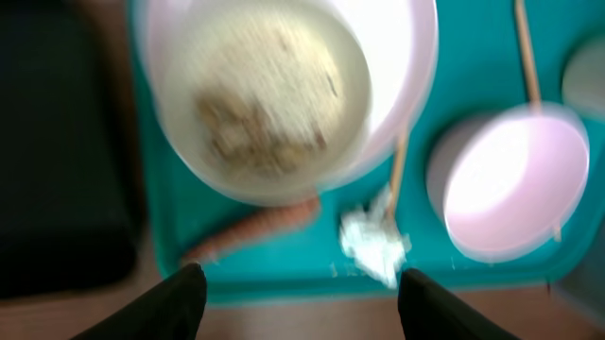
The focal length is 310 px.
Question: How far must the jaws travel forward to reach the level of the teal tray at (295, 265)? [inches] Just the number.
Answer: 5.5

Question: how far is the teal tray off the gripper centerline, left or right? [inches] Just the number. Positive means right.
Answer: -0.3

